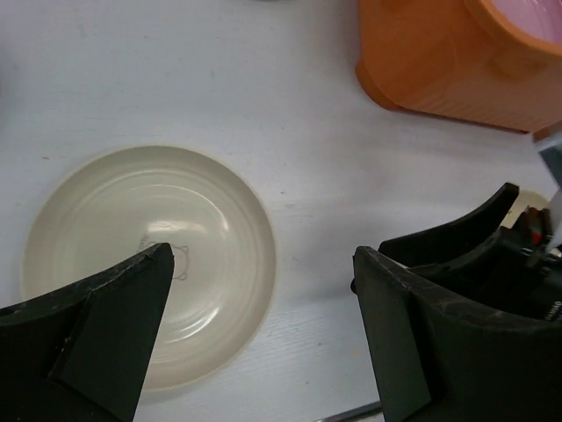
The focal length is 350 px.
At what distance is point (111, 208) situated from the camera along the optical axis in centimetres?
29.3

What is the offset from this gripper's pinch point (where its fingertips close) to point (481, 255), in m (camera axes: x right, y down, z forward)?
(0.127, 0.007, 0.051)

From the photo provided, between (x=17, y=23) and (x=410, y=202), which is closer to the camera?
(x=17, y=23)

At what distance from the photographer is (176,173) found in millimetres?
317

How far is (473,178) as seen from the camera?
447 millimetres

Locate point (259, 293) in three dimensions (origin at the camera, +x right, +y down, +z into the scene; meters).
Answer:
(-0.014, 0.074, 0.326)

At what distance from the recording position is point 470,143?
454mm

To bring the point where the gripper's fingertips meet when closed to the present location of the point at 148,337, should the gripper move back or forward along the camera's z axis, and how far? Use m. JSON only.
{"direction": "back", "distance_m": 0.024}

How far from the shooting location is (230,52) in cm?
35.4

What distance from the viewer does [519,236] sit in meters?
0.198

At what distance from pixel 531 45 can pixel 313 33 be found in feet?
0.712

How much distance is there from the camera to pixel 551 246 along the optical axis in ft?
0.661

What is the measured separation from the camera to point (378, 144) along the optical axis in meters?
0.401

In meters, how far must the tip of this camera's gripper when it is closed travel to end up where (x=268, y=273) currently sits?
0.187

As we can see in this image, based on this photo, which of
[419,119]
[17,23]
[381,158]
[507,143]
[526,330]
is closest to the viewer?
[526,330]

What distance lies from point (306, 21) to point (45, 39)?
0.870ft

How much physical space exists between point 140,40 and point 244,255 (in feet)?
0.743

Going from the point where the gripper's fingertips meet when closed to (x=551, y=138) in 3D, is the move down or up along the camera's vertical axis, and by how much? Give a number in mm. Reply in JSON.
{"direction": "up", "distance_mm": 61}

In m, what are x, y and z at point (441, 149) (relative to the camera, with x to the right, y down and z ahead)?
(0.212, -0.083, 0.434)

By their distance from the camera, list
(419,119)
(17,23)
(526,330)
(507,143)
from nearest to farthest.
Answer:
(526,330), (17,23), (419,119), (507,143)

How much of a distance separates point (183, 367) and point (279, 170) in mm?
203

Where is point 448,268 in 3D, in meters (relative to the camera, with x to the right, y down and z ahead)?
(0.112, 0.035, 0.220)

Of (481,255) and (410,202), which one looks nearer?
(481,255)

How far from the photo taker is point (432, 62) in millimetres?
315

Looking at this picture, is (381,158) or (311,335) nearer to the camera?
(311,335)

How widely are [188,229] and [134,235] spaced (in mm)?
46

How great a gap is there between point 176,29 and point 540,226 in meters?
0.348
